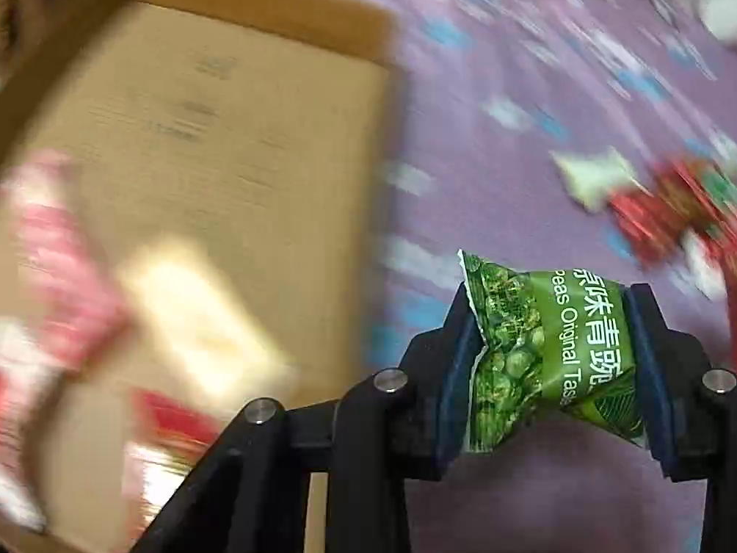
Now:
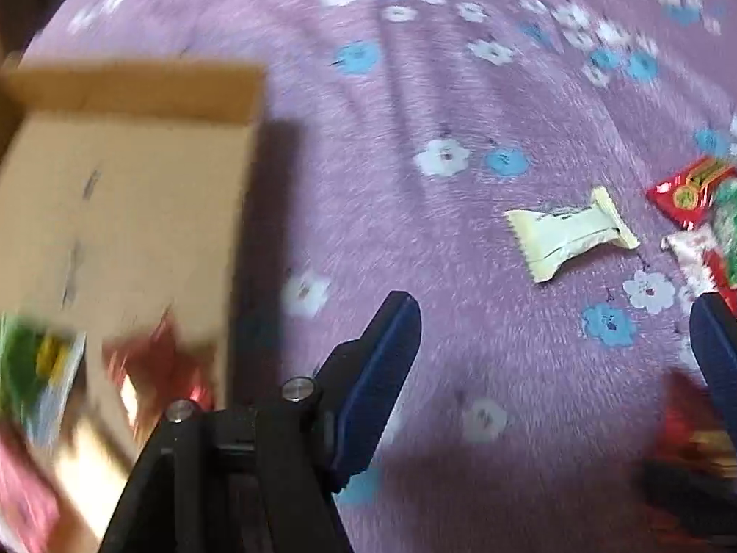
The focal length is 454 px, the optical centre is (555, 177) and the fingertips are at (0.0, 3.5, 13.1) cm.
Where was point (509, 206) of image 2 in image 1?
[560, 158]
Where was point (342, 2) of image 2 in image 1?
out of view
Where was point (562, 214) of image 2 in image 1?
[599, 164]
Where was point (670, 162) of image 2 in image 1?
[668, 155]
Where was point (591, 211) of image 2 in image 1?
[618, 164]
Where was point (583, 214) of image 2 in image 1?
[613, 165]
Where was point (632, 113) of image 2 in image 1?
[642, 117]
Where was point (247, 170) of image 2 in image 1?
[378, 93]
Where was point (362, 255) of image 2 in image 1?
[457, 167]
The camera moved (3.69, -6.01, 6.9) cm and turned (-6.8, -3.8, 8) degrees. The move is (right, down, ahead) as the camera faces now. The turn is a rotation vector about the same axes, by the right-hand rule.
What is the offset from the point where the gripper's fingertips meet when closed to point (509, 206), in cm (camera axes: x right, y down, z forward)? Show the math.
Same point in image 1: (560, 158)
Lens distortion: small
With the camera's turn undone = (560, 158) rotated by (6.8, 3.8, -8) degrees = (584, 101)
Shift in y = 101 - 206 = -105 px
Pixels from centre = 101 - 177 = -76 px
Depth = (focal length * move down - pixels from centre * move ahead) / shift = (454 * (-6.01) - (-76) * 6.9) / (-105) = (-2728.54 - (-524.4)) / (-105) = -2204.14 / (-105) = 21.0 cm
Right of the camera = (x - centre x) * depth / focal length = (509 - 555) * 21.0 / 454 = -2.1 cm
Down from the camera = (y - centre y) * depth / focal length = (206 - 177) * 21.0 / 454 = 1.3 cm
Offset = (right, down, depth) - fingertips = (-2.1, 1.3, 21.0) - (0.0, 3.5, 13.1) = (-2.1, -2.2, 7.9) cm
Between the fingers? no
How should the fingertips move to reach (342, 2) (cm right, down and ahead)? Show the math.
Same point in image 1: out of view, so can't triangulate
Depth by eye ≈ 25.3 cm
Right of the camera ≈ -13.7 cm
Down from the camera ≈ -11.2 cm
Offset = (right, down, depth) - fingertips = (-13.7, -11.2, 25.3) - (0.0, 3.5, 13.1) = (-13.7, -14.7, 12.2) cm
Between the fingers? no
